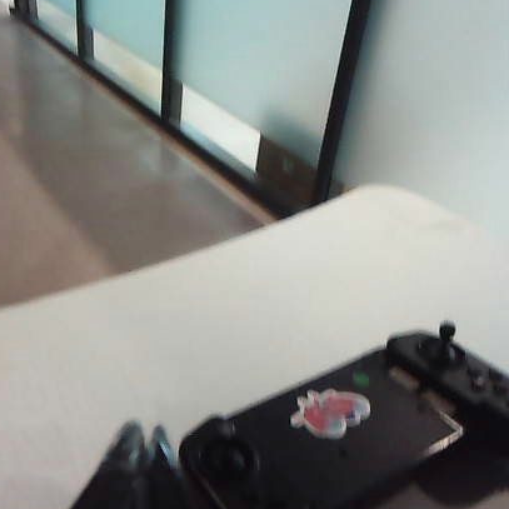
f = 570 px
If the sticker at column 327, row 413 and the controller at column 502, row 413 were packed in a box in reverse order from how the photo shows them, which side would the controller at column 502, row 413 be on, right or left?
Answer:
Left
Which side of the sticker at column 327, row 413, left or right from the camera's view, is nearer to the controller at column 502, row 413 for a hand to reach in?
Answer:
Right
